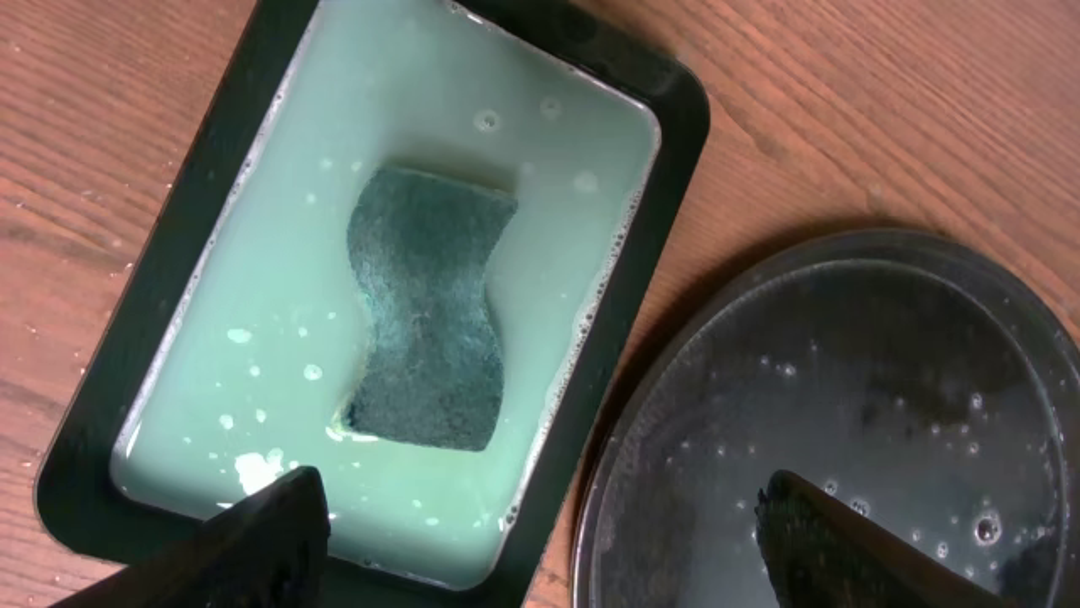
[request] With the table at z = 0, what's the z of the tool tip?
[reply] 6.7 in.
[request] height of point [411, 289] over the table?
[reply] 1.0 in.
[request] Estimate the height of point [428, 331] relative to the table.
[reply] 1.0 in.
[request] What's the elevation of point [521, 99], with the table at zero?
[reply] 0.0 in.
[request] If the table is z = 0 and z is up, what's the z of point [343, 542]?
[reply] 0.0 in.
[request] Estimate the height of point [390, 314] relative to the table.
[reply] 0.9 in.
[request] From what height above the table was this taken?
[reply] 10.3 in.
